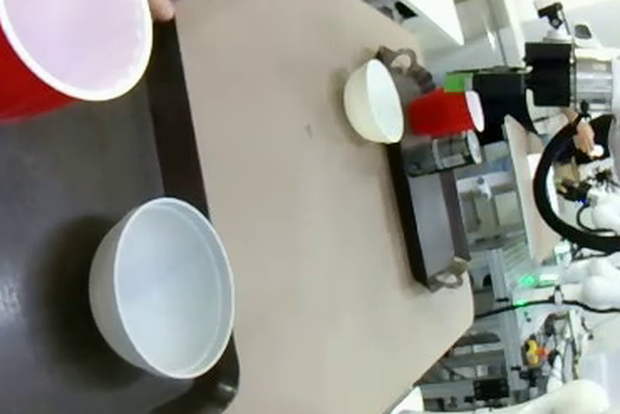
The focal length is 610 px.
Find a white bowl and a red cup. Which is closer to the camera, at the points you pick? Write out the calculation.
White bowl: at (161, 282), depth ≈ 42.2 cm
Red cup: at (441, 114), depth ≈ 97.0 cm
Depths: 42.2 < 97.0
Closer to the camera: white bowl
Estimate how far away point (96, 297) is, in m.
0.357
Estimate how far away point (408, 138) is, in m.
0.979
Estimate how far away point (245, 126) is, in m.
0.605
